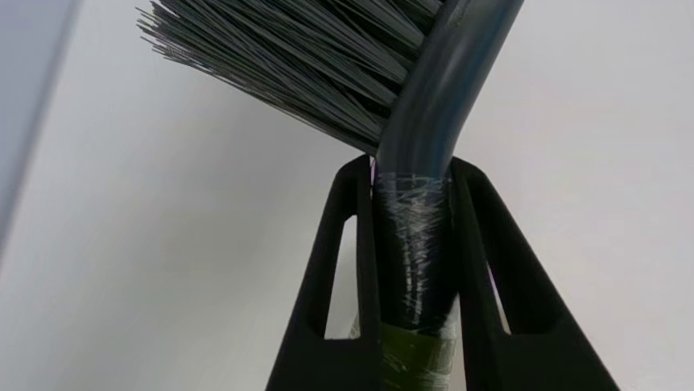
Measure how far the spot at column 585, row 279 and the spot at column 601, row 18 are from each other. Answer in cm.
approximately 16.7 cm
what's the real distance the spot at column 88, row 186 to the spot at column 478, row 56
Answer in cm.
approximately 34.6 cm
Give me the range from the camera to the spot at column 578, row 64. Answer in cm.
approximately 32.2 cm
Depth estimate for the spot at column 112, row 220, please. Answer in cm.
approximately 37.1 cm
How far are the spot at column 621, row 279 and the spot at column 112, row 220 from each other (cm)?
approximately 33.5 cm
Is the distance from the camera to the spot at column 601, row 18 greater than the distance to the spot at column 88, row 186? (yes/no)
no
